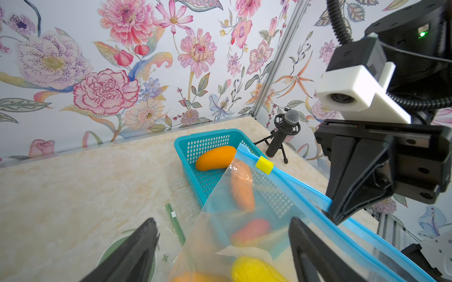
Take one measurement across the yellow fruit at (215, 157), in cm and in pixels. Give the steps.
Physical span ≈ 6.0 cm
Opposite edges: (214, 148), (217, 168)
Span in the image = √((217 - 214)² + (168 - 148)²) = 20 px
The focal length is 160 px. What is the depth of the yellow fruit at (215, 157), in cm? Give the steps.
Distance = focal length · physical span / span in the image = 160 · 6.0 / 20 = 48.0 cm
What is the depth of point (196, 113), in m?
0.71
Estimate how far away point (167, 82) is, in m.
0.54
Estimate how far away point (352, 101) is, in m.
0.13
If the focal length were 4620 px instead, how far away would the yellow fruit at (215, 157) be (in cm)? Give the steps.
Distance = focal length · physical span / span in the image = 4620 · 6.0 / 20 = 1386.0 cm
